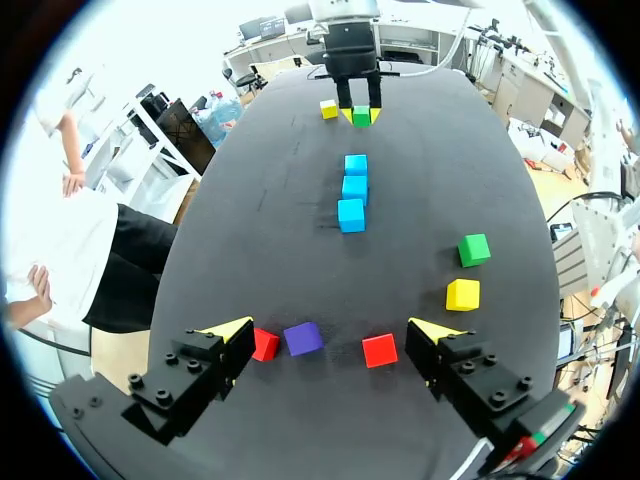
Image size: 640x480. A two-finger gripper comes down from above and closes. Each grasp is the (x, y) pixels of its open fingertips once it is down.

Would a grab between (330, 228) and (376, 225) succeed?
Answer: Yes

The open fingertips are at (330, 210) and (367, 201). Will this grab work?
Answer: No

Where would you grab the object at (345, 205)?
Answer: [[333, 220], [372, 217]]

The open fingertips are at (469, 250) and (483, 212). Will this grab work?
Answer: No

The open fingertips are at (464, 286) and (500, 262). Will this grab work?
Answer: No

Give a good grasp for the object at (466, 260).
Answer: [[462, 231], [479, 276]]

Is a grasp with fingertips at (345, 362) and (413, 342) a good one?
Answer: Yes

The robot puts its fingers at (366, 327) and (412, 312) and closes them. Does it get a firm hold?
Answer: No

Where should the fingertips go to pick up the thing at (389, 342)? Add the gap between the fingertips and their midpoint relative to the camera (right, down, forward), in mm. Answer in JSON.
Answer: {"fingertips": [[354, 354], [402, 343]], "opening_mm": 53, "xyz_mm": [52, 112, 200]}

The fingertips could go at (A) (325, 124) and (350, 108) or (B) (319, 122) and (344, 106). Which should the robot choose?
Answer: B

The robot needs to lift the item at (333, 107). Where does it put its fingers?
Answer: [[317, 115], [341, 110]]

